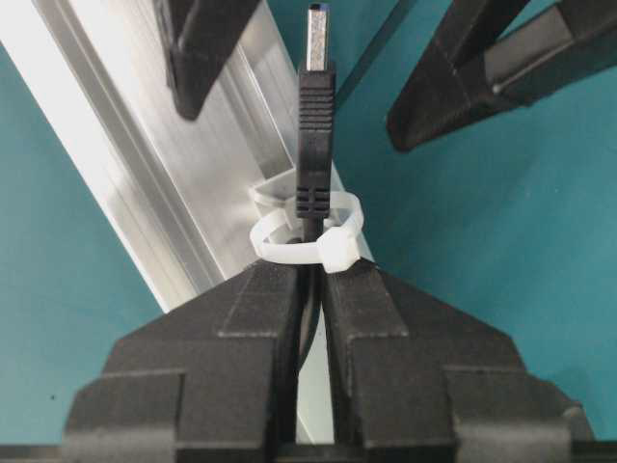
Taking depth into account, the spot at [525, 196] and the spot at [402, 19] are 7.9 centimetres apart.
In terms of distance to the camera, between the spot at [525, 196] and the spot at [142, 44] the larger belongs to the spot at [525, 196].
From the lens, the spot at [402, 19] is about 19.2 centimetres away.
